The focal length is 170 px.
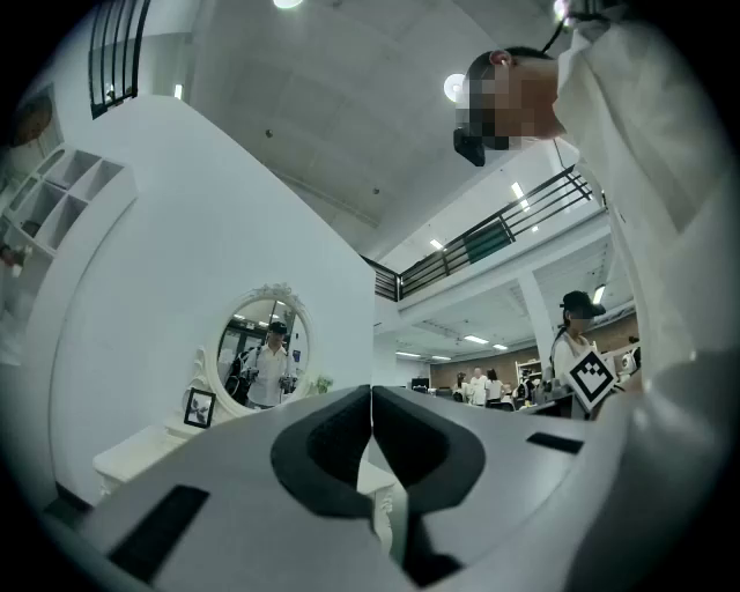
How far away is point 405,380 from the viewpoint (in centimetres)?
548.5

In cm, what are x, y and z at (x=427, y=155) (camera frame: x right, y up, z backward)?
(147.1, 361.7, -358.3)

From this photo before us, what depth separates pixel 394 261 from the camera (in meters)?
6.16

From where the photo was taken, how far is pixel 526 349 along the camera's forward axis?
4.99 m

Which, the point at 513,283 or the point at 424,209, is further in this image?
the point at 424,209

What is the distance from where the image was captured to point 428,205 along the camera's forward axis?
4.53 m

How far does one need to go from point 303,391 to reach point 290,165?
567.1 cm

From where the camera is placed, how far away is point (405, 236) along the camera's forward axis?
505.0cm

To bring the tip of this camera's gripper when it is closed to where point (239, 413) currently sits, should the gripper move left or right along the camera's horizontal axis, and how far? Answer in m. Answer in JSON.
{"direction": "left", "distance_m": 0.588}

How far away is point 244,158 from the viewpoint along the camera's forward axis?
3.660ft

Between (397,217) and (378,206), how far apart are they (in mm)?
686

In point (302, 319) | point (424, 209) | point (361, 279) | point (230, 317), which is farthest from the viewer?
point (424, 209)

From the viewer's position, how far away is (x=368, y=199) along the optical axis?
4911 millimetres

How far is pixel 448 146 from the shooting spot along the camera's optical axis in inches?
128.36

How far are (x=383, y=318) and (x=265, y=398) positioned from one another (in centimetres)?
310.9

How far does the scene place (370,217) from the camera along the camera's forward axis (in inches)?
215.53

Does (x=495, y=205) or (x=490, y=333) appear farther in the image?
(x=490, y=333)

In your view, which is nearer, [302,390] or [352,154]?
[302,390]

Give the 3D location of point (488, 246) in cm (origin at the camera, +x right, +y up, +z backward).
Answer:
(215.0, 92.4, -272.8)

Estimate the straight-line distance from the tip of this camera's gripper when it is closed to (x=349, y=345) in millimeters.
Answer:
1053

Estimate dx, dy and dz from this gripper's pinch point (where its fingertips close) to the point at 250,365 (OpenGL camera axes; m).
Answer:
(-0.609, -0.292, -0.644)

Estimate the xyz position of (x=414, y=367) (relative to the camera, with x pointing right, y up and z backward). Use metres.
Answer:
(1.624, -2.479, -5.907)

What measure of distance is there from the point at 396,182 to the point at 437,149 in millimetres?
1408

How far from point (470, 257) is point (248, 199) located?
3451 millimetres

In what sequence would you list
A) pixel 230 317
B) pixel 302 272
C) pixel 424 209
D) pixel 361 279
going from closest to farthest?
pixel 230 317 < pixel 302 272 < pixel 361 279 < pixel 424 209

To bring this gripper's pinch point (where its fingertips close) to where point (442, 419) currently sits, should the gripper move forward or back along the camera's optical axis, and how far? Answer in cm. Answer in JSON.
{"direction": "back", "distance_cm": 5.0}

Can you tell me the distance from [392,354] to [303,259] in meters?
4.44
